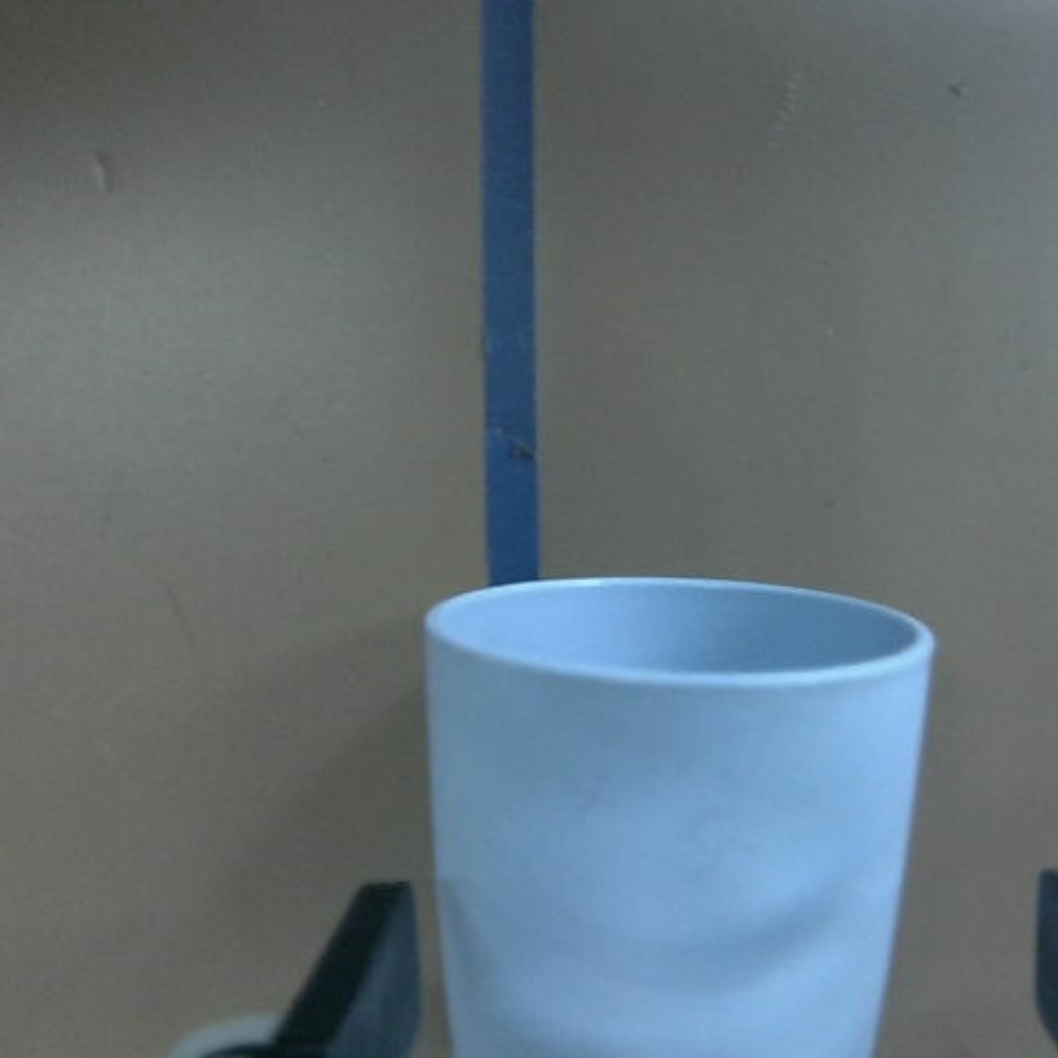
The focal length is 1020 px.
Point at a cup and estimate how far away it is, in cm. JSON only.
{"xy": [675, 761], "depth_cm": 13.1}
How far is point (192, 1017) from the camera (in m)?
0.197
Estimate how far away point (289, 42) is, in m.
0.194
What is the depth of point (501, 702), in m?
0.136
